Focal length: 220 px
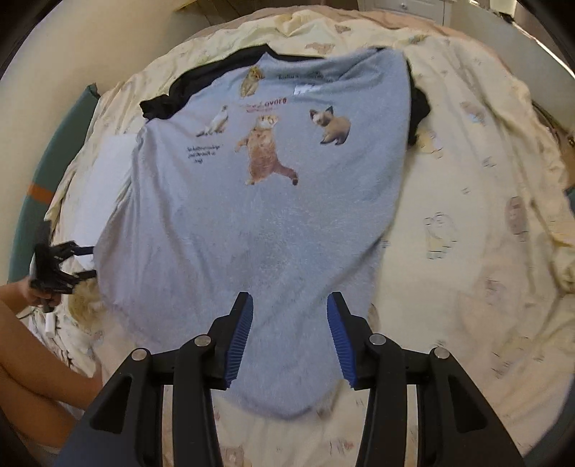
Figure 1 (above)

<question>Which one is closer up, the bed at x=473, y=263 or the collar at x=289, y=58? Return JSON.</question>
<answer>{"result": "bed"}</answer>
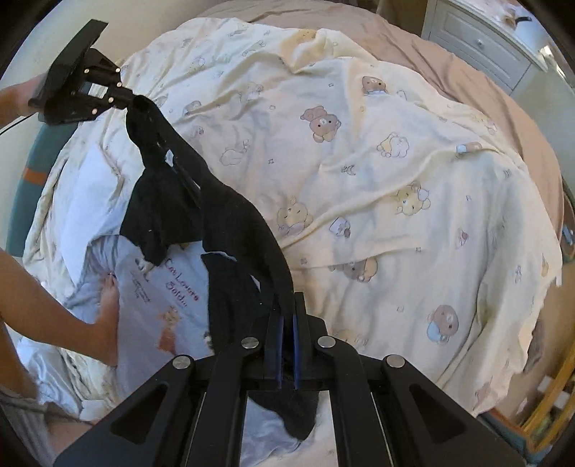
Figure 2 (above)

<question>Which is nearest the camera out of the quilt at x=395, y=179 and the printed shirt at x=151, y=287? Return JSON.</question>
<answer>{"result": "quilt"}</answer>
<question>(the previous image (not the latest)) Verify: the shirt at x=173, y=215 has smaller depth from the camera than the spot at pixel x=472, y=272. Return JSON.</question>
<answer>{"result": false}</answer>
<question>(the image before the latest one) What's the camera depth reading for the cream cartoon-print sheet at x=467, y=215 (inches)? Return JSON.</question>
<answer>{"result_in": 7.9}</answer>
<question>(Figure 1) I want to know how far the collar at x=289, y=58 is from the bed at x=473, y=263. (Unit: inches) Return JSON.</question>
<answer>{"result_in": 18.6}</answer>
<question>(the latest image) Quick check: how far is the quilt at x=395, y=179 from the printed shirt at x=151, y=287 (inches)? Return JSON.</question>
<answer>{"result_in": 17.0}</answer>
